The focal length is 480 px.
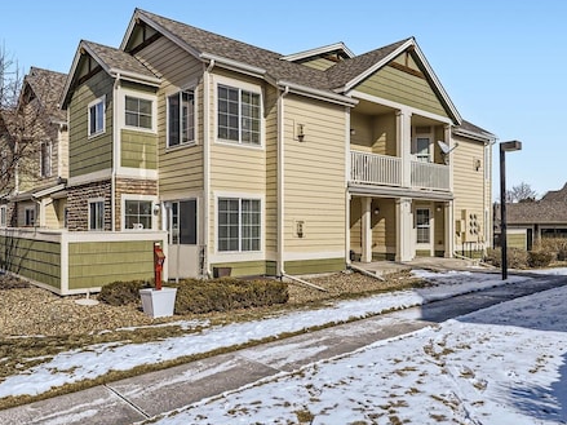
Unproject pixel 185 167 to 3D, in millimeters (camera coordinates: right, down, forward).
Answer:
(-2972, -1375, 14489)

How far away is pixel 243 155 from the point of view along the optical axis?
1454cm

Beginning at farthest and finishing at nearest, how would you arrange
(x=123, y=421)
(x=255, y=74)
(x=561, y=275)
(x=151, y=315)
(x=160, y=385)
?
(x=561, y=275) > (x=255, y=74) > (x=151, y=315) > (x=160, y=385) > (x=123, y=421)

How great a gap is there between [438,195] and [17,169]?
15.8 meters

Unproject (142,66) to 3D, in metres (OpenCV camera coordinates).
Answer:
(-4.77, -4.95, 16.06)

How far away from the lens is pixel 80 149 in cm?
1743

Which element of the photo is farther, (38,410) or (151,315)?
(151,315)

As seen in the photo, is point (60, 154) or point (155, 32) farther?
point (60, 154)

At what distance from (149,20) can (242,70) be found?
4067mm

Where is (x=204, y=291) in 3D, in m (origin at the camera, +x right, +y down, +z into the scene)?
(-1.77, 1.76, 10.88)

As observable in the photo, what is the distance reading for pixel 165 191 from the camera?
15.4 m

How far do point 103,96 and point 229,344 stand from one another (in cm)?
1122

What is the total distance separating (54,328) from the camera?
9.29 metres

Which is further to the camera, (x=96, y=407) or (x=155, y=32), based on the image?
(x=155, y=32)

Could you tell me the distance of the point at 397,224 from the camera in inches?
759

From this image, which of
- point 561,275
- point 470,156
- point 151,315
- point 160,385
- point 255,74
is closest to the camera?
point 160,385

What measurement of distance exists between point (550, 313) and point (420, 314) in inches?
112

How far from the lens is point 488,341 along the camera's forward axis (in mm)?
8210

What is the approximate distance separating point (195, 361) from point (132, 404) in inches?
65.0

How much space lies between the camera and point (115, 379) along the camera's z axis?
6.29 metres

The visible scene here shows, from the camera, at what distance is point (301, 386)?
19.8ft

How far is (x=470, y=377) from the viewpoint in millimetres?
6412

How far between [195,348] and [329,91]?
11026 millimetres
